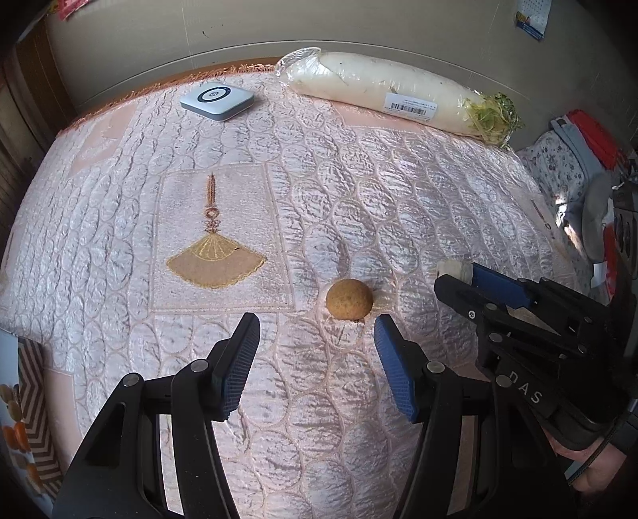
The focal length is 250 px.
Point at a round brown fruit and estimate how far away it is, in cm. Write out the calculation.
Position in the image: (350, 300)
Opposite edges: (325, 297), (373, 302)
Size in pixels = √((373 - 325)² + (302 - 297)²) = 48 px
True size ≈ 2.9 cm
Depth = focal length × true size / size in pixels = 250 × 2.9 / 48 = 15.1 cm
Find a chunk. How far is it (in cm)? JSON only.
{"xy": [453, 267], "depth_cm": 15.1}
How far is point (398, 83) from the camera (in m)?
0.20
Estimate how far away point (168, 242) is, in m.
0.17
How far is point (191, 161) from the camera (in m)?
0.20
